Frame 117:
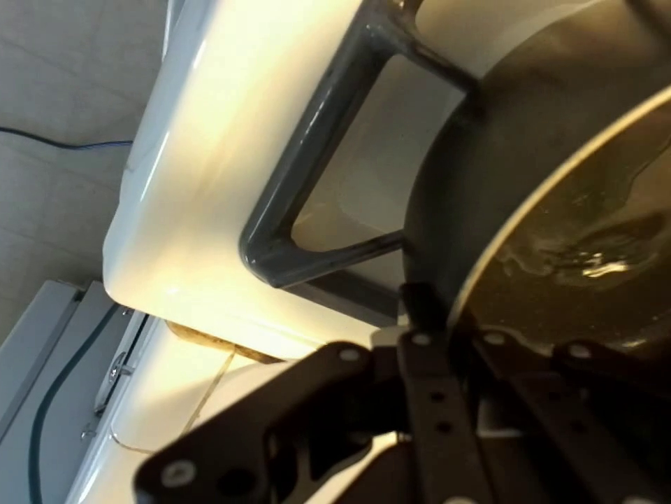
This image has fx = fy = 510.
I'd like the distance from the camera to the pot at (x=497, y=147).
About 13.8 cm
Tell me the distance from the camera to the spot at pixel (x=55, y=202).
About 121.9 cm
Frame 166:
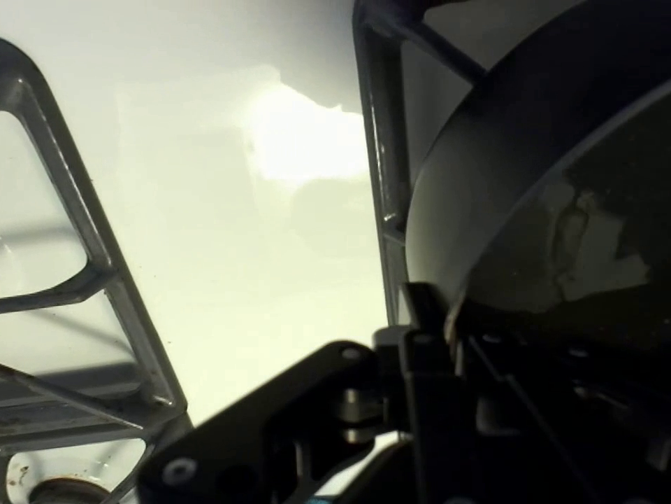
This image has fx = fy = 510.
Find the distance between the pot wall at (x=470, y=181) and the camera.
About 13.5 cm
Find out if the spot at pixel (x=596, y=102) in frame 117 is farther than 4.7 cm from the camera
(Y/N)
Y
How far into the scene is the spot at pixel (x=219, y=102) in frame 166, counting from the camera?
About 23.5 cm
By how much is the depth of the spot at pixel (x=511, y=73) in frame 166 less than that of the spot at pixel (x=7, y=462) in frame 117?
72.3 cm
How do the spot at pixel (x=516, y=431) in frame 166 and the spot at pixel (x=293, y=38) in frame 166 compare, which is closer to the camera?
The spot at pixel (x=516, y=431) in frame 166
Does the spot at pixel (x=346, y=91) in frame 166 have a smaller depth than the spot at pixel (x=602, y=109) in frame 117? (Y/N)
N
